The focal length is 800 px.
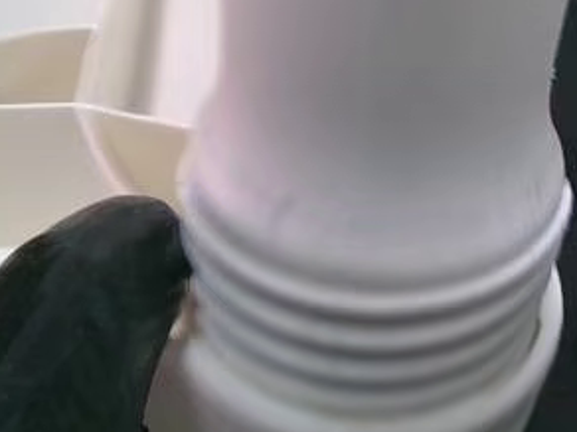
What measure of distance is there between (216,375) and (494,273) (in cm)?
3.4

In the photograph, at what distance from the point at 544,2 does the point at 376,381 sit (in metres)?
0.04

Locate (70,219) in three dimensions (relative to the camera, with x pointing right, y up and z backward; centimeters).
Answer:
(-2.3, 0.0, -8.7)

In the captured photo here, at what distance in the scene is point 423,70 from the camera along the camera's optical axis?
67 mm

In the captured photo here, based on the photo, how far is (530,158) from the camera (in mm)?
81

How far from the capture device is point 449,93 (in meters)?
0.07

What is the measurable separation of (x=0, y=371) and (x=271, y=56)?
0.112 ft

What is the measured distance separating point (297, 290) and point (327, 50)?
0.081 ft

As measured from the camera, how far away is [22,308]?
0.235 feet

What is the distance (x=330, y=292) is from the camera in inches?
3.06

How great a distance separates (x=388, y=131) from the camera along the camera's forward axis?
7.1cm

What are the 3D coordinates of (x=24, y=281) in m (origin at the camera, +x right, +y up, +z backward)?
(-0.024, -0.006, -0.075)

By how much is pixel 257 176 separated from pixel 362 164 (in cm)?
1.2

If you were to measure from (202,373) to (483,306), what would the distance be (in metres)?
0.03

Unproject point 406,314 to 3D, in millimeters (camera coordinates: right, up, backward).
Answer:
(11, -9, -77)

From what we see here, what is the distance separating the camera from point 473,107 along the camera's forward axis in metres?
0.07

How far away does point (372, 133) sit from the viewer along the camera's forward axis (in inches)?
2.79

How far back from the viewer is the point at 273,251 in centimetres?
7.9
